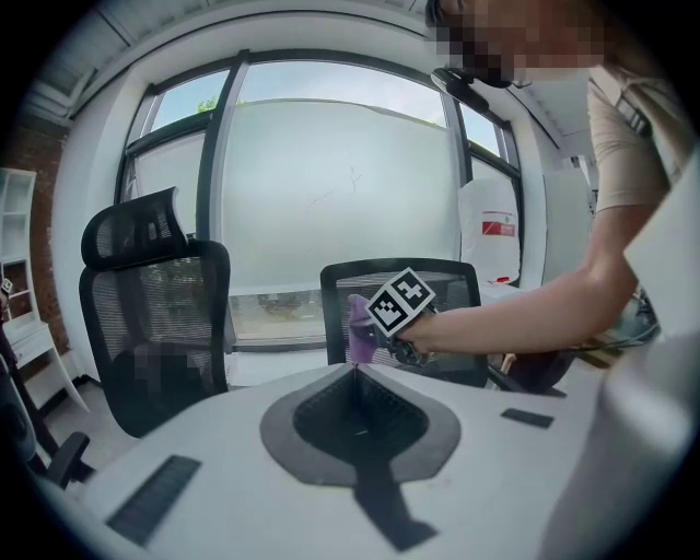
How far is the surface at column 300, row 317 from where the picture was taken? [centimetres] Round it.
103 centimeters
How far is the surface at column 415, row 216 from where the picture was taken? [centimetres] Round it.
104 centimeters
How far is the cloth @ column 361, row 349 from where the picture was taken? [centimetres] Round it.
38 centimeters
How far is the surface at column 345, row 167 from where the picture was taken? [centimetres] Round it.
90 centimeters
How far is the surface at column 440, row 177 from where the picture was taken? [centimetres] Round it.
103 centimeters
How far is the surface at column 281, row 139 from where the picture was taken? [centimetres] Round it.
79 centimeters
